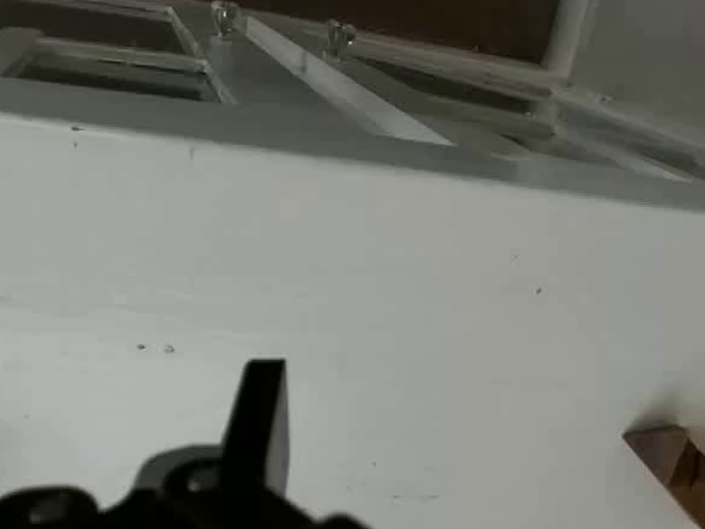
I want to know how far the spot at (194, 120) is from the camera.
around 11.3 in
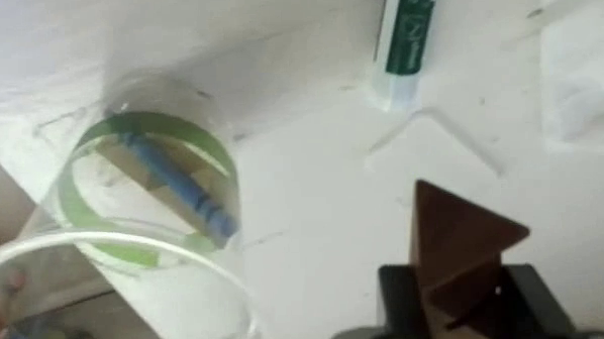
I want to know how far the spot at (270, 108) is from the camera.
around 11.9 in
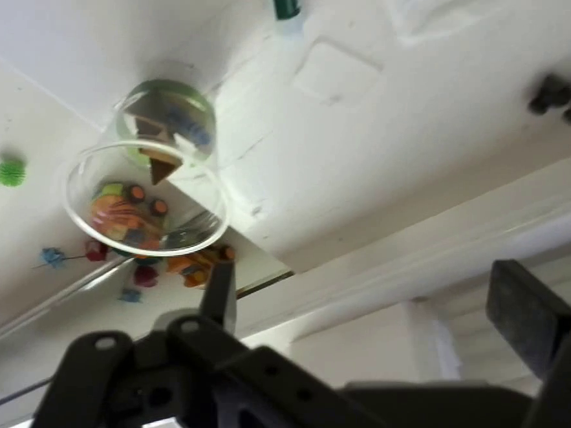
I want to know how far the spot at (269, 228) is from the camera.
around 18.4 in
